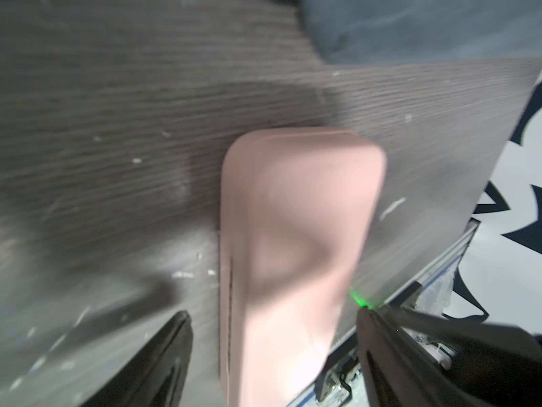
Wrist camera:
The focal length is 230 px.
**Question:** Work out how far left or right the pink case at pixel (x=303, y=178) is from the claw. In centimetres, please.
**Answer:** Right: 1.0 cm

